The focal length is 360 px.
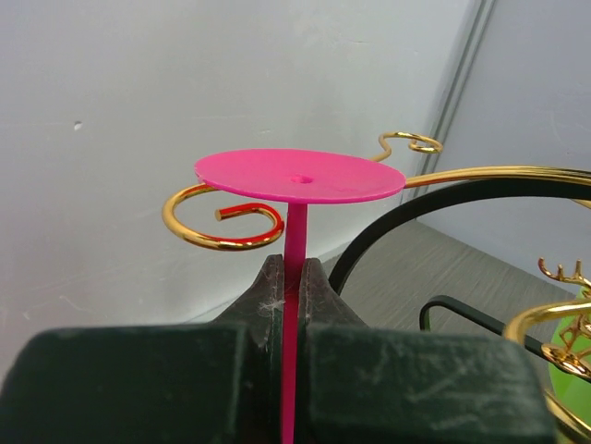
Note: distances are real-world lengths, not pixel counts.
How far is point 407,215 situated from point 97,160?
0.240 metres

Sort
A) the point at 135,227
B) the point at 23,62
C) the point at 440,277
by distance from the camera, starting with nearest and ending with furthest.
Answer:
the point at 23,62, the point at 135,227, the point at 440,277

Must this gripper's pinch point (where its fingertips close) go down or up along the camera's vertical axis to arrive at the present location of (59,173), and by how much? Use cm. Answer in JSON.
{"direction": "up", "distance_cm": 5.4}

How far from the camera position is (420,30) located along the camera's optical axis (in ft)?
1.869

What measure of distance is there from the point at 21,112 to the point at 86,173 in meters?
0.060

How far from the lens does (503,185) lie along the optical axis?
0.165m

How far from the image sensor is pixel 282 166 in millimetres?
141

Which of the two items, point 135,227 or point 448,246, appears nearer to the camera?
point 135,227

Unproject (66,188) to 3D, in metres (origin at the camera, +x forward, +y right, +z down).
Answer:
(0.277, -0.177, -0.027)

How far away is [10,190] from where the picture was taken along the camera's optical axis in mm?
250

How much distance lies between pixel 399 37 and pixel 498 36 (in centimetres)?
28.6

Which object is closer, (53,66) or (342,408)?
(342,408)

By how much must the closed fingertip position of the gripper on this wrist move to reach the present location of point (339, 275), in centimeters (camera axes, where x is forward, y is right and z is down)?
(8.8, 3.1, 1.7)

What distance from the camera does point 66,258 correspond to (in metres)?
0.300

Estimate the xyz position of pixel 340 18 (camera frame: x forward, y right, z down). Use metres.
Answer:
(0.425, 0.053, -0.242)

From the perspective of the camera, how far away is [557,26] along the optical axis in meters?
0.620

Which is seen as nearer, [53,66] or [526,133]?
[53,66]

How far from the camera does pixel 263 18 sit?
34.6 centimetres

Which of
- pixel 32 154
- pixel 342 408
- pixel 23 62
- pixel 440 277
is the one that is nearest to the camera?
pixel 342 408

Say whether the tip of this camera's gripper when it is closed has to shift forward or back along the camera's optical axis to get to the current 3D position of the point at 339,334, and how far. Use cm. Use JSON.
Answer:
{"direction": "back", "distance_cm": 11.4}

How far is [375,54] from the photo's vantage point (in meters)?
0.506

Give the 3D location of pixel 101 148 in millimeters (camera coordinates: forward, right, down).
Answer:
(284, -154, -59)

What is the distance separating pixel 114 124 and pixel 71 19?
7.4 centimetres

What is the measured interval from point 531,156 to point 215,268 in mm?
632

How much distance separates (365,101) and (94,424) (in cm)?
55.9

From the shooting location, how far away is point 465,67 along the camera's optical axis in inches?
28.05

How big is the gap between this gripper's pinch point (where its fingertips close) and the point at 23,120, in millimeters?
218
